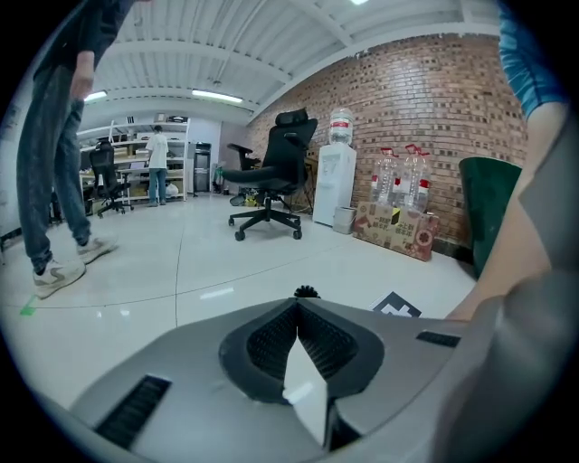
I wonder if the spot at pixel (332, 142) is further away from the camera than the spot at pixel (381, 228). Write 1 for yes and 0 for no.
1

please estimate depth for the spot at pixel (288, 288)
46.1 centimeters

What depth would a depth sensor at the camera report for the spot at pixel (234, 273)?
51.2 centimeters

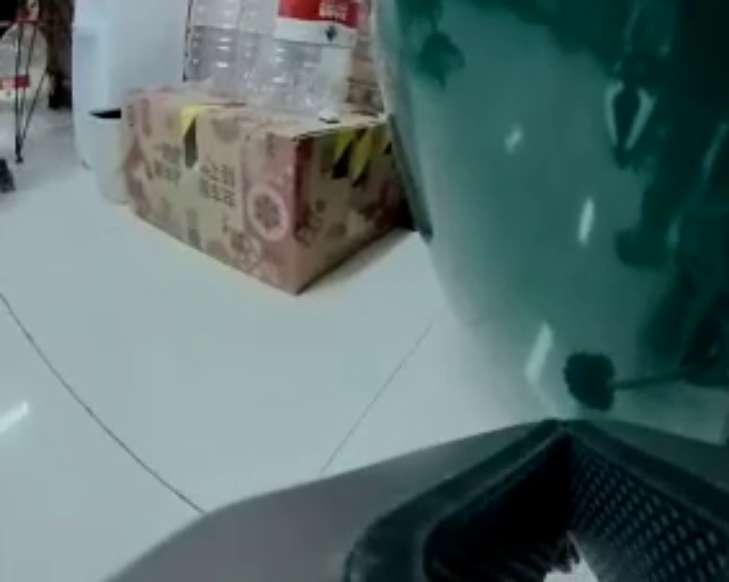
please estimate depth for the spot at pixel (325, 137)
71.2 centimeters

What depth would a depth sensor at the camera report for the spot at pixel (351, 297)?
82.2 centimeters

